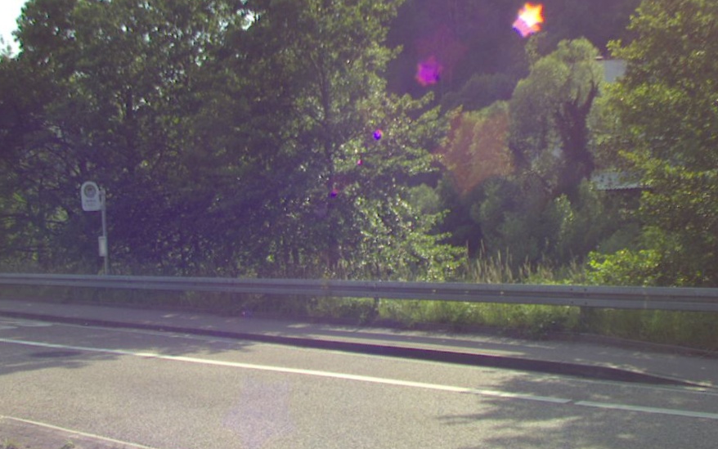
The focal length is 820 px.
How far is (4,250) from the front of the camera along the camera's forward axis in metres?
34.7

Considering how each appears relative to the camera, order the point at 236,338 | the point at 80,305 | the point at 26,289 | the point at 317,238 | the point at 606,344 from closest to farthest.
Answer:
the point at 606,344, the point at 236,338, the point at 317,238, the point at 80,305, the point at 26,289

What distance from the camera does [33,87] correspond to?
1135 inches

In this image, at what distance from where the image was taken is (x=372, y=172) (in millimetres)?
18582

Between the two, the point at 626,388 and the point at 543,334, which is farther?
the point at 543,334

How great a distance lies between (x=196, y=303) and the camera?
18.4m

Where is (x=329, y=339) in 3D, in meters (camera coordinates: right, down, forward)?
(-0.50, 1.87, 13.63)

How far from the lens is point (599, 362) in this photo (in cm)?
1063

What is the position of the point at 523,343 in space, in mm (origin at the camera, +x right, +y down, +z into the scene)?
(2412, 1711, 12355)

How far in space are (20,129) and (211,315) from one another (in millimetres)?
16133

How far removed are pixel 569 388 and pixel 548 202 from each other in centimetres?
4645

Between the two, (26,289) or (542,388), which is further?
(26,289)

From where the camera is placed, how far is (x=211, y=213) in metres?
20.3

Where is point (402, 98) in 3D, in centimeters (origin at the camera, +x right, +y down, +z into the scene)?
(100, -292, 1980)

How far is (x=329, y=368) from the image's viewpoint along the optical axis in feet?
35.1

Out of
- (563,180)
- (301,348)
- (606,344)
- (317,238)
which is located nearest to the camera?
(606,344)

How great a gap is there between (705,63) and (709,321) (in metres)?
5.59

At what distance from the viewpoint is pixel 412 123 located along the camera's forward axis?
69.9 feet

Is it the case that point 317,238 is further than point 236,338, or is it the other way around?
point 317,238

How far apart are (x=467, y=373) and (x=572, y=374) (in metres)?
1.35

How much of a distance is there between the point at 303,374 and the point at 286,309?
640 cm

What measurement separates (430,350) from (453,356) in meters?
0.42

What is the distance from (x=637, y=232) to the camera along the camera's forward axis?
4172 cm
